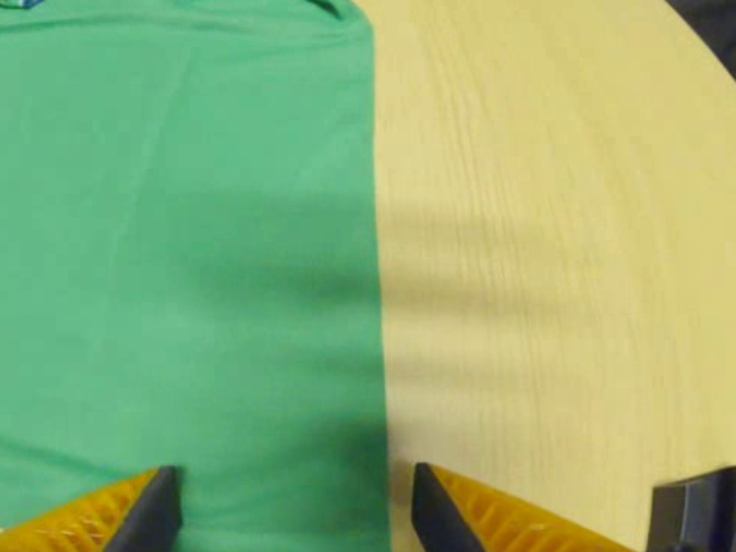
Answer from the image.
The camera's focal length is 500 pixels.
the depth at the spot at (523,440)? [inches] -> 6.4 in from the camera.
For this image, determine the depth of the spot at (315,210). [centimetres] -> Close to 18.7 cm.
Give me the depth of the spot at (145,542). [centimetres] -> I'd say 10.0 cm.
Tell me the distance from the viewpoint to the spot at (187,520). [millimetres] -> Depth: 129 mm.
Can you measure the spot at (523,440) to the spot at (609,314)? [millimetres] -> The distance is about 72 mm.
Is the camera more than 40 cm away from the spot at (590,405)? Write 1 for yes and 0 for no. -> 0
